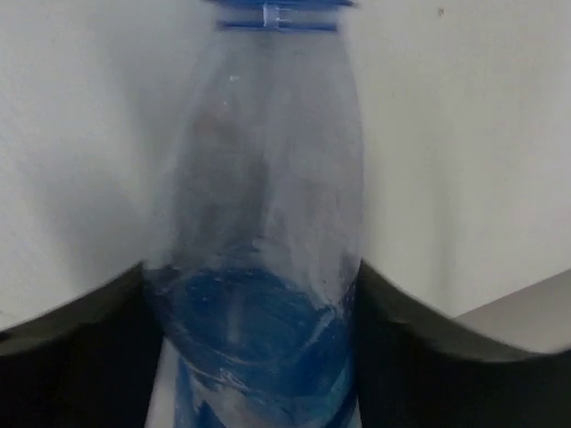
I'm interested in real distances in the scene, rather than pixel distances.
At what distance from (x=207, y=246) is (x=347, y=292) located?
0.140 ft

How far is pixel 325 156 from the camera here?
13.1cm

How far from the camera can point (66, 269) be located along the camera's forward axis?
0.142 m

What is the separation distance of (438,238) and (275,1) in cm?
12.2

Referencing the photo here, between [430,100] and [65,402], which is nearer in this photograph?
[65,402]

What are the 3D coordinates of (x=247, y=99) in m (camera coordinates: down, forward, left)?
(-0.031, 0.115, 0.010)

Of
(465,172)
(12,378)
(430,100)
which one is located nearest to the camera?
(12,378)

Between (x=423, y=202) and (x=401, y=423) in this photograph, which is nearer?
(x=401, y=423)

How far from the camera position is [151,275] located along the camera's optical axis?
11.6 cm

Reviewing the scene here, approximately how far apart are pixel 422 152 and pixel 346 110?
1.58 inches

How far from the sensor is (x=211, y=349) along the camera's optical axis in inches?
4.17

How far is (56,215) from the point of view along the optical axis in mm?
129

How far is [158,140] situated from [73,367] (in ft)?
0.233

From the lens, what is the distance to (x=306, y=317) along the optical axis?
0.350ft

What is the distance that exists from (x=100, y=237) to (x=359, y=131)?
9.0 cm

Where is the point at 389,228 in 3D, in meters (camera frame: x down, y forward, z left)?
(0.006, 0.172, -0.041)

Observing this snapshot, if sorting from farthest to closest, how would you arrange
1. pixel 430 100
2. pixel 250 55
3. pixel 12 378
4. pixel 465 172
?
pixel 465 172
pixel 430 100
pixel 250 55
pixel 12 378

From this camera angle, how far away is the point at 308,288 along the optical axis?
0.111 meters

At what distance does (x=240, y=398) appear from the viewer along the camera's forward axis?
105 mm

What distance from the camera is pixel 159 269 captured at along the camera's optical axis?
0.122 m

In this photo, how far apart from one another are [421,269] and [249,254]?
10.6 centimetres

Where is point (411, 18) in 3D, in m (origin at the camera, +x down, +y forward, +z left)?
(-0.056, 0.124, -0.036)
